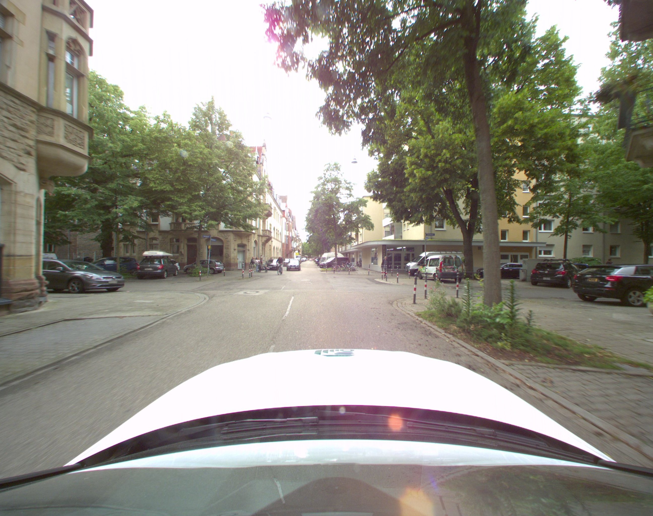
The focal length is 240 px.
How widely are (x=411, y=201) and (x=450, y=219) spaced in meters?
2.81

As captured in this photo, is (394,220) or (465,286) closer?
(465,286)

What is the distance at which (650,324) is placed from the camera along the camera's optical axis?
543cm

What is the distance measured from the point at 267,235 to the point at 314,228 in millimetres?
6716

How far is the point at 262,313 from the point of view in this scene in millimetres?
6655

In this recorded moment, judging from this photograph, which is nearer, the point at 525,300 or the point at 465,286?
the point at 465,286

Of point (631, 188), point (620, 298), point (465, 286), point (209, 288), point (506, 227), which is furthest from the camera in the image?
point (506, 227)

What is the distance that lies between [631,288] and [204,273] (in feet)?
75.9

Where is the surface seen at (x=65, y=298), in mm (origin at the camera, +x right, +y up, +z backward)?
(-9196, -1418, -8455)

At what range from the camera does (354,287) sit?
12548 millimetres

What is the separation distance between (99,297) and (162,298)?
196cm

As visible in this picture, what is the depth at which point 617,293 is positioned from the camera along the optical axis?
8.47m

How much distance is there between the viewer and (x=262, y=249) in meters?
35.5

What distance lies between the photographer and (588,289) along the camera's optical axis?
9177 mm

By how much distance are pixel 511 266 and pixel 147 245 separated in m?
39.0

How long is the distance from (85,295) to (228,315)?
7199 millimetres

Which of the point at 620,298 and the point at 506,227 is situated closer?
the point at 620,298

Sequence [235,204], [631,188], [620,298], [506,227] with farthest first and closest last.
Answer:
1. [506,227]
2. [235,204]
3. [631,188]
4. [620,298]

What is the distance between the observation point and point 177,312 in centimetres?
695

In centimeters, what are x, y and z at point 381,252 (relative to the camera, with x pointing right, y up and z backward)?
(555, 44, -2709)

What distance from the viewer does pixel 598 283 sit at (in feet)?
29.8

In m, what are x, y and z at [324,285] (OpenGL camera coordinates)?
(-0.33, -1.52, -12.86)

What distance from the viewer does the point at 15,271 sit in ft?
19.8
